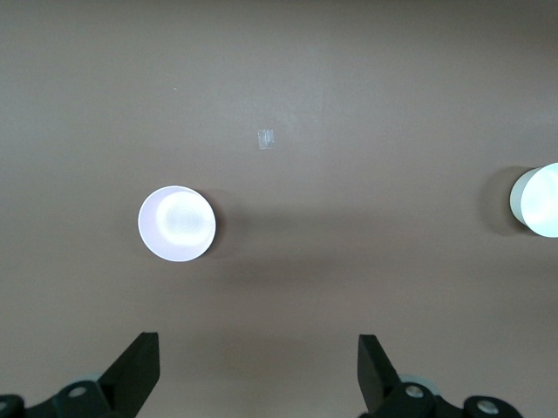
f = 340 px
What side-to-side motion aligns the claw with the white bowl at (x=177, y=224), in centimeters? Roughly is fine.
Left by 17 centimeters
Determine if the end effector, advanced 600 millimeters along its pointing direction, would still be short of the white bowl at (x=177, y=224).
No
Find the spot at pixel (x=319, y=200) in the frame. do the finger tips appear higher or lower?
Lower
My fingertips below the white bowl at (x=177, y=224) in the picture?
Yes
